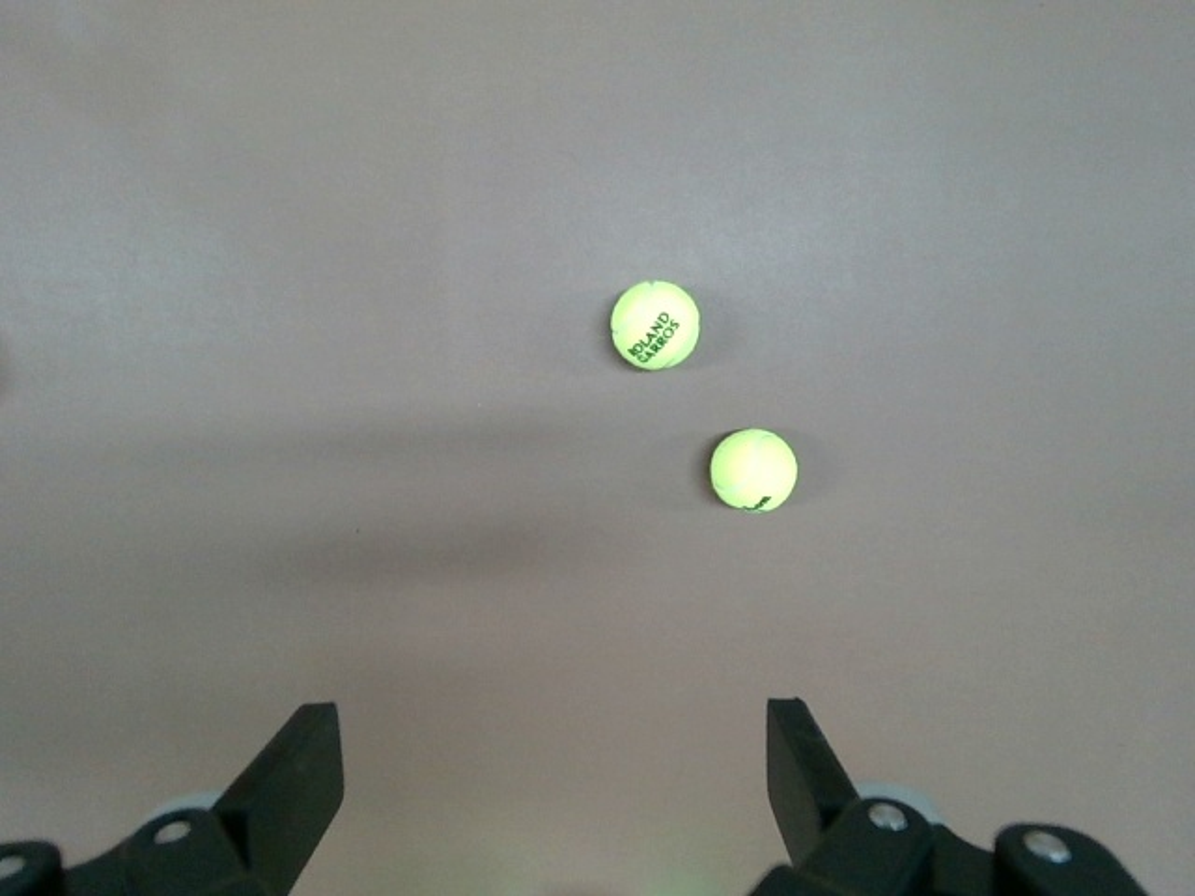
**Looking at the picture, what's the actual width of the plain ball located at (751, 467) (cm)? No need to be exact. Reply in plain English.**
Edge to edge, the plain ball located at (751, 467) spans 7 cm.

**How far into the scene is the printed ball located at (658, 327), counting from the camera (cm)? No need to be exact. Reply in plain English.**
The distance from the camera to the printed ball located at (658, 327) is 54 cm.

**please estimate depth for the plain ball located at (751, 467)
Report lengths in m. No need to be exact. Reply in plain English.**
The camera sees the plain ball located at (751, 467) at a depth of 0.57 m.

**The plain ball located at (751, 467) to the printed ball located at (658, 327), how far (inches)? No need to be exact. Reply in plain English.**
Measured point to point, the plain ball located at (751, 467) and the printed ball located at (658, 327) are 5 in apart.

